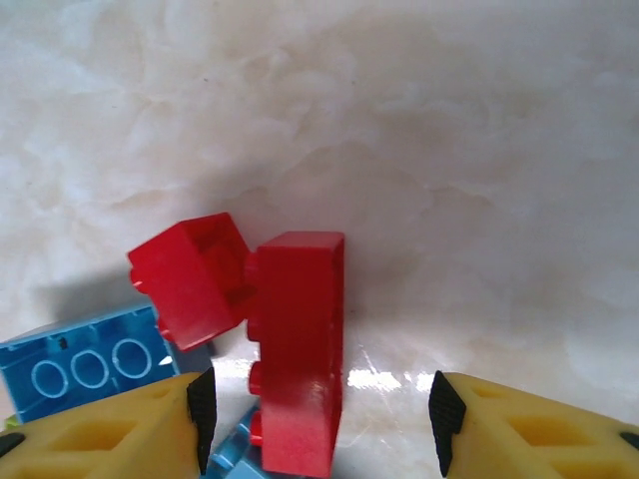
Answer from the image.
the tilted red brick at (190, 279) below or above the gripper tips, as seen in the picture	above
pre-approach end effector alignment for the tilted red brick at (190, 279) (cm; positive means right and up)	-3.5, 1.9
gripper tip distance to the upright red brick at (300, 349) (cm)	1.2
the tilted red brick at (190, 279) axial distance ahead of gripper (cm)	2.0
